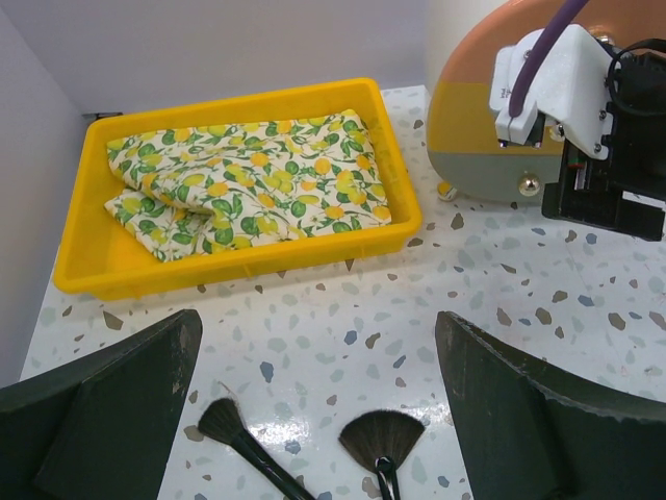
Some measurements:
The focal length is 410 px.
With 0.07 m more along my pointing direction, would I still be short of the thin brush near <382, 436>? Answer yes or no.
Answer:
No
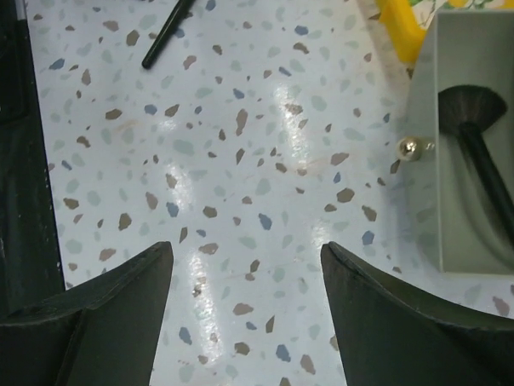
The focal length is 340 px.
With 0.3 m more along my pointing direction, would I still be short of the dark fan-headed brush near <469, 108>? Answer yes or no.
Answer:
No
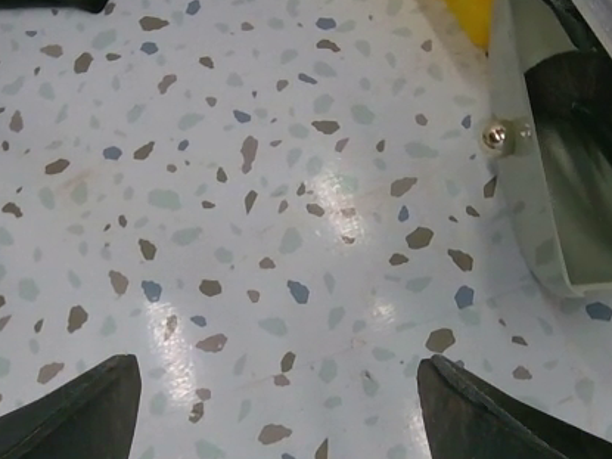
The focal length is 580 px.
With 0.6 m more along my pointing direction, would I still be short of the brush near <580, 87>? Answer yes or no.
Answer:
No
